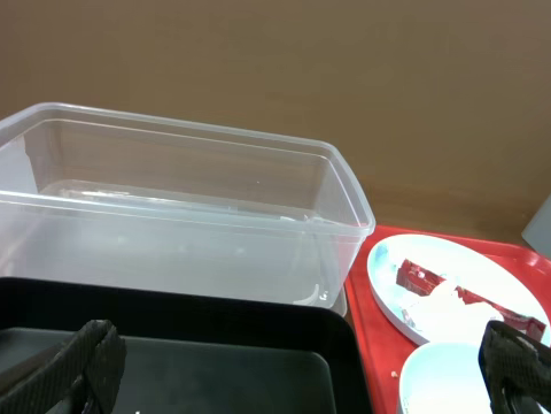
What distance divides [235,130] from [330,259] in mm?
201

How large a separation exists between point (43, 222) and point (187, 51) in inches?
13.96

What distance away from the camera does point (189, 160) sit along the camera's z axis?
0.435 meters

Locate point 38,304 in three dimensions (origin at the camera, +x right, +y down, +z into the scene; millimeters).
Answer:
(-168, 69, 275)

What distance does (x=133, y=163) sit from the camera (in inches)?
17.17

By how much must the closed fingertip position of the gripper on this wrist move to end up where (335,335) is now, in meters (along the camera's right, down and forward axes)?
(0.041, 0.066, 0.192)

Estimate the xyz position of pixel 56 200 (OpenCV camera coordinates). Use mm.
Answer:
(-141, -4, 250)

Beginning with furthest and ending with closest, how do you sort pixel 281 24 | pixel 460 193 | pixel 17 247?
pixel 460 193 → pixel 281 24 → pixel 17 247

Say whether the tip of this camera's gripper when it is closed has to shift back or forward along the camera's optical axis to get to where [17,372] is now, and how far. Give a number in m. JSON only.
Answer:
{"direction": "back", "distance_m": 0.026}

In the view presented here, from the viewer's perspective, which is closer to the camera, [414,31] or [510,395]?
[510,395]

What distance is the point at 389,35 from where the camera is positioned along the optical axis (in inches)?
20.50

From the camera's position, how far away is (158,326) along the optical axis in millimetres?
287

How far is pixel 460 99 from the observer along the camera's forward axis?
56.7cm

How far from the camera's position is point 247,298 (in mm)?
321

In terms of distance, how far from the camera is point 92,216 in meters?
0.258

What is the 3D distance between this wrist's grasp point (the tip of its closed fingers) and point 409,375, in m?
0.202

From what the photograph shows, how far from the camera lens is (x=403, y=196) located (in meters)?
0.580

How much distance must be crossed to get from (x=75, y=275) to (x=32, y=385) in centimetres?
25.7

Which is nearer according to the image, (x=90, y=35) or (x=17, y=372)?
(x=17, y=372)

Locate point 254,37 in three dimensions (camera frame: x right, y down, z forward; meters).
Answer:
(-0.029, -0.237, 0.523)

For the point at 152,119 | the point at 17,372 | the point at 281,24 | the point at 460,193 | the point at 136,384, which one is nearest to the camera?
the point at 17,372

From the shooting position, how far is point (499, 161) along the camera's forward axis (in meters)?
0.620

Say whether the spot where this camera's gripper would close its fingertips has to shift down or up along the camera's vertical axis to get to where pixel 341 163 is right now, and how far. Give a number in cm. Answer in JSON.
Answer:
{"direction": "up", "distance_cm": 7.8}

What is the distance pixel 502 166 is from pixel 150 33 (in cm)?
60.0

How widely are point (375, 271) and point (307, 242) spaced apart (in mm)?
138

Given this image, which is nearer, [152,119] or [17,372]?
[17,372]

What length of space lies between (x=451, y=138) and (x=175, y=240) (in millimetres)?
507
